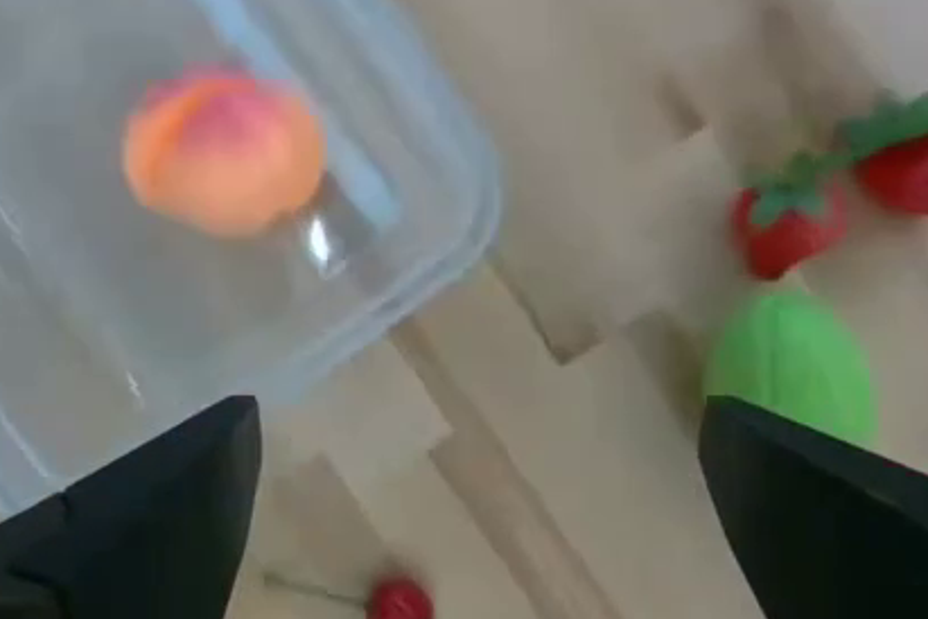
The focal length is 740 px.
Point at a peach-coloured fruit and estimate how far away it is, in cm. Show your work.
Pixel: (222, 134)
Opposite edges: (128, 121), (319, 184)
Apparent span = √((319 − 128)² + (184 − 121)²) = 201 px
Actual span ≈ 6.1 cm
Depth = focal length × actual span ÷ apparent span = 740 × 6.1 ÷ 201 = 22.5 cm
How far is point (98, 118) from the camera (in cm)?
26.1
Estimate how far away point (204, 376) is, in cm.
26.6
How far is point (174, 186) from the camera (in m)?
0.217
